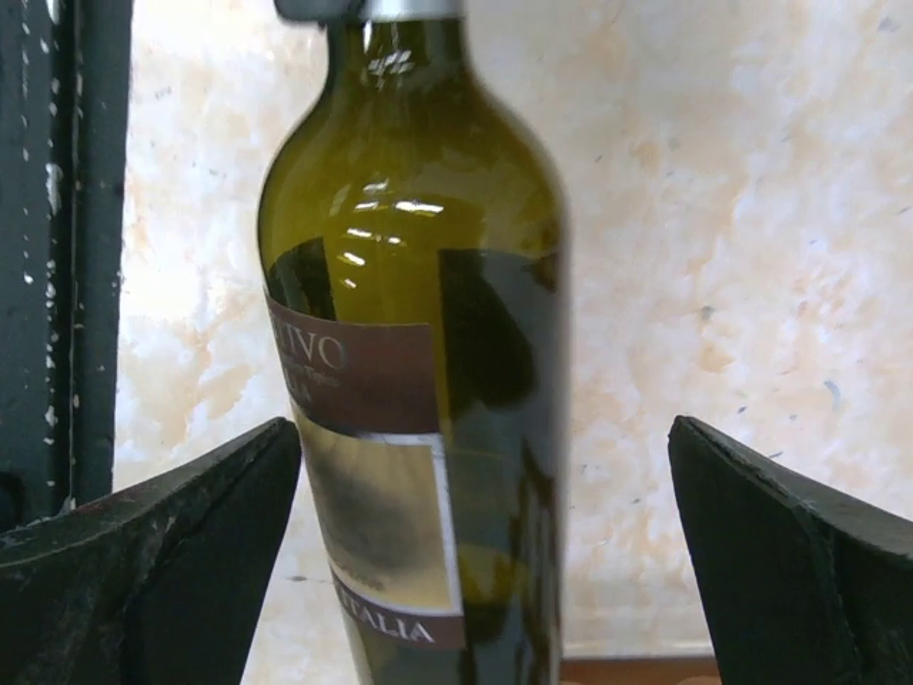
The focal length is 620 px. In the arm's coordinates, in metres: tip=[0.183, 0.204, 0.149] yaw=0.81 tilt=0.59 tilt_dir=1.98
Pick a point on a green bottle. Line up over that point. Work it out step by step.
Green bottle: pixel (414, 220)
Spot straight below the gripper: (484, 431)
Gap right in the picture ≈ -0.018 m
Gap up in the picture ≈ 0.053 m
Picture right, in the arm's axes = (cos(yaw), sin(yaw)) = (cos(0.81), sin(0.81)) = (0.689, 0.724)
Picture up, in the arm's axes = (-sin(yaw), cos(yaw)) = (-0.724, 0.689)
Move = gap right × picture right + gap up × picture up = -0.018 × (0.689, 0.724) + 0.053 × (-0.724, 0.689) = (-0.051, 0.023) m
Goal = tip + move = (0.183, 0.204) + (-0.051, 0.023) = (0.132, 0.227) m
Length of the move = √((-0.051)² + 0.023²) = 0.056 m
Lined up already (within 0.02 m)? 0.056 ≥ 0.02, so no
